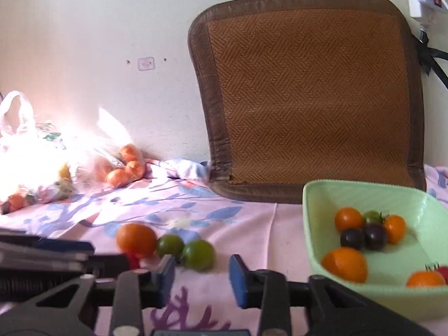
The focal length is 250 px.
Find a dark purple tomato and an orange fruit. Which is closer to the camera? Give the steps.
Dark purple tomato: at (353, 238), depth ≈ 20.4 cm
Orange fruit: at (137, 240), depth ≈ 22.5 cm
Compare the depths: 20.4 < 22.5
Closer to the camera: dark purple tomato
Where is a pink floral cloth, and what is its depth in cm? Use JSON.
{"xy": [172, 200], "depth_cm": 36.8}
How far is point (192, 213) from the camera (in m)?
0.32
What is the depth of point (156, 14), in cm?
35.3
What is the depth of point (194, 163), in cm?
43.3
